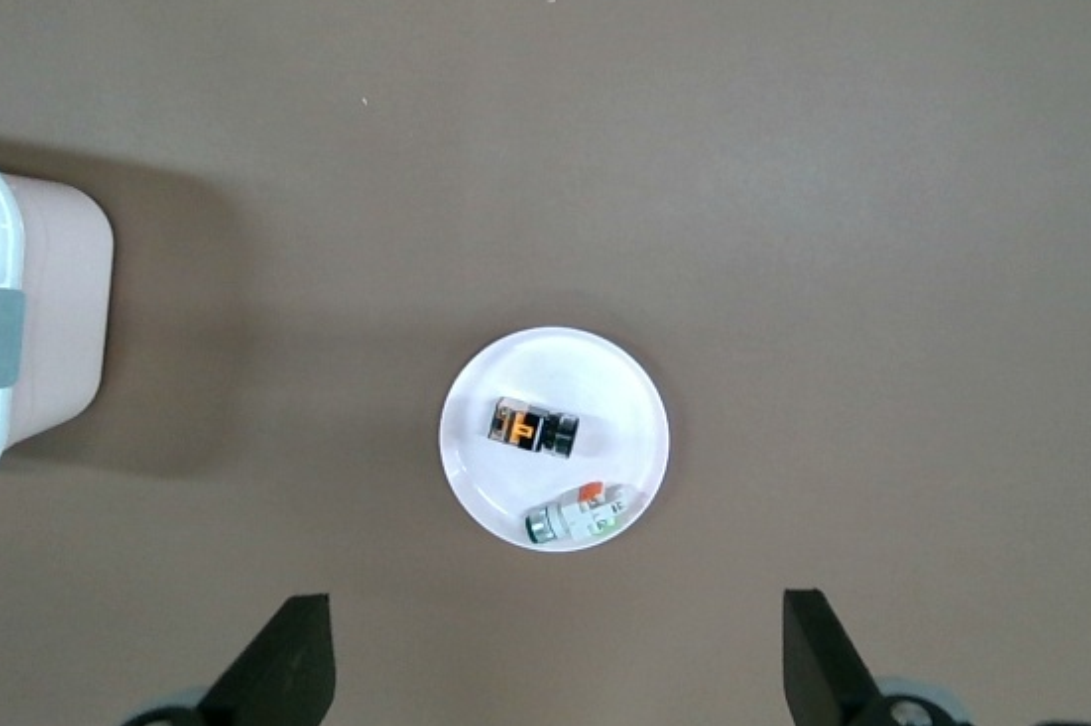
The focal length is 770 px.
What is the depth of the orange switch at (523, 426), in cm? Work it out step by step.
Real span ≈ 6.8 cm
Endpoints: (492, 418), (574, 439)
Apparent span = √((574 − 492)² + (439 − 418)²) = 85 px
Distance = focal length × real span ÷ apparent span = 770 × 6.8 ÷ 85 = 61.6 cm
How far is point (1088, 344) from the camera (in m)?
0.614
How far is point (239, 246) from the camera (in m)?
0.625
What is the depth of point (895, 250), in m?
0.611
